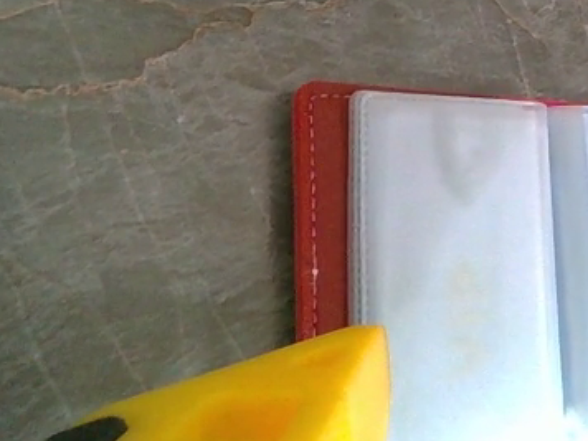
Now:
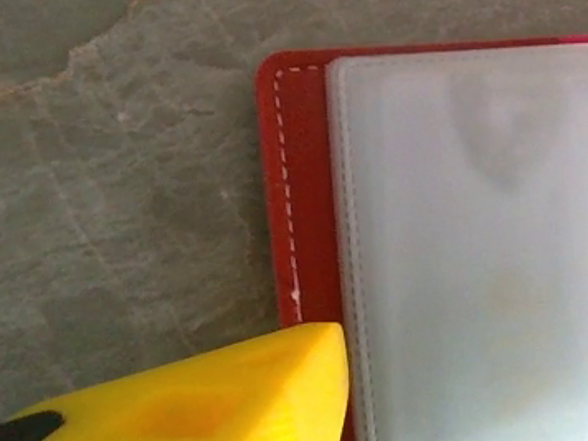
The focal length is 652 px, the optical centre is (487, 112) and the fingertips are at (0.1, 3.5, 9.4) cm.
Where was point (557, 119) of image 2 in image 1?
[499, 153]
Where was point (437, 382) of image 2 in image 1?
[413, 346]
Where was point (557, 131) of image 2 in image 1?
[499, 162]
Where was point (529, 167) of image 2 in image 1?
[479, 188]
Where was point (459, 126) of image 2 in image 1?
[437, 151]
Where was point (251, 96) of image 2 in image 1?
[281, 114]
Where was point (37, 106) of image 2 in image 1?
[115, 102]
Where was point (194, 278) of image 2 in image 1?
[224, 258]
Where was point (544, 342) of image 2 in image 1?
[484, 321]
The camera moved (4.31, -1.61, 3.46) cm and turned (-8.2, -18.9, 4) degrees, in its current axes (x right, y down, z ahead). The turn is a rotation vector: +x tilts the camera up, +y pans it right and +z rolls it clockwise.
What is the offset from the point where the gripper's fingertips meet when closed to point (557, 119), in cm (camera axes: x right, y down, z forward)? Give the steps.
Match in image 1: (499, 153)
Lens distortion: small
Corrected for the turn = (499, 153) rotated by (8.2, 18.9, -4) degrees = (724, 49)
Parallax in x = 724 - 557 = 167 px
Pixels from centre = 724 - 487 = 237 px
Depth = (focal length * move right - pixels from centre * move ahead) / parallax = (652 * 4.31 - 237 * 3.46) / 167 = (2810.12 - 820.02) / 167 = 1990.1 / 167 = 11.9 cm
Right of the camera = (x - centre x) * depth / focal length = (557 - 487) * 11.9 / 652 = 1.3 cm
Down from the camera = (y - centre y) * depth / focal length = (119 - 112) * 11.9 / 652 = 0.1 cm
From the fingertips = (right, down, depth) - fingertips = (1.3, 0.1, 11.9) - (0.1, 3.5, 9.4) = (1.2, -3.4, 2.5) cm
Would closing now pinch that exact spot? no
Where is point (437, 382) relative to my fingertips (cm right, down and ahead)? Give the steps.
Match in image 1: (413, 346)
Lens distortion: small
Corrected for the turn = (413, 346) rotated by (8.2, 18.9, -4) degrees = (643, 245)
Parallax in x = 643 - 437 = 206 px
Pixels from centre = 643 - 487 = 156 px
Depth = (focal length * move right - pixels from centre * move ahead) / parallax = (652 * 4.31 - 156 * 3.46) / 206 = (2810.12 - 539.76) / 206 = 2270.36 / 206 = 11.0 cm
Right of the camera = (x - centre x) * depth / focal length = (437 - 487) * 11.0 / 652 = -0.8 cm
Down from the camera = (y - centre y) * depth / focal length = (382 - 112) * 11.0 / 652 = 4.6 cm
From the fingertips = (right, down, depth) - fingertips = (-0.8, 4.6, 11.0) - (0.1, 3.5, 9.4) = (-0.9, 1.1, 1.6) cm
Would closing now pinch that exact spot? maybe
